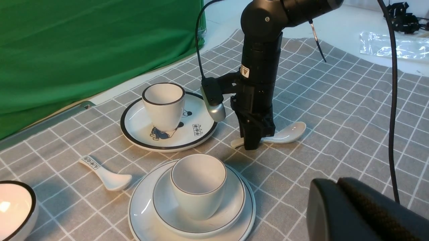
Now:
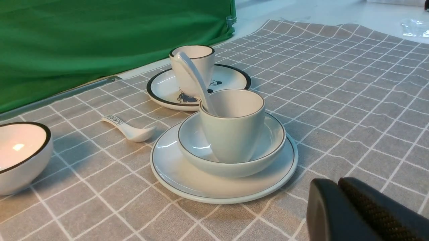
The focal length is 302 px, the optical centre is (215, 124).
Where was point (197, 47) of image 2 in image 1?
[169, 85]
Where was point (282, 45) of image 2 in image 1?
hidden
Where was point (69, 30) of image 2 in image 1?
[40, 64]
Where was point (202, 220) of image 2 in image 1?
out of view
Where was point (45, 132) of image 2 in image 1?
[29, 193]
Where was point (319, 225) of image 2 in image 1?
on the gripper
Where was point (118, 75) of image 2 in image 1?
[91, 100]
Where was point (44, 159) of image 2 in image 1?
[32, 223]
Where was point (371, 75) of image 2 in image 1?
[326, 105]
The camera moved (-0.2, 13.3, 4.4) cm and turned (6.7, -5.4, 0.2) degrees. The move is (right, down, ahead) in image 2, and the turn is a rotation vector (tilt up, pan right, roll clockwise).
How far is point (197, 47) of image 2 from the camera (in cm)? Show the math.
Same point in image 1: (169, 85)
Lens distortion: small
Corrected for the turn = (169, 85) rotated by (-6.7, 5.4, -0.2) degrees = (198, 121)
Parallax in y = 121 − 47 = 74 px
Pixels from centre = 121 − 124 = -3 px
Depth = (focal length × move down − pixels from centre × move ahead) / parallax = (302 × 13.3 − (-3) × 4.4) / 74 = (4016.6 − (-13.2)) / 74 = 4029.8 / 74 = 54.5 cm
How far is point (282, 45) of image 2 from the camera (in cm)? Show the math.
Same point in image 1: hidden, so can't triangulate
Depth by eye ≈ 79.2 cm
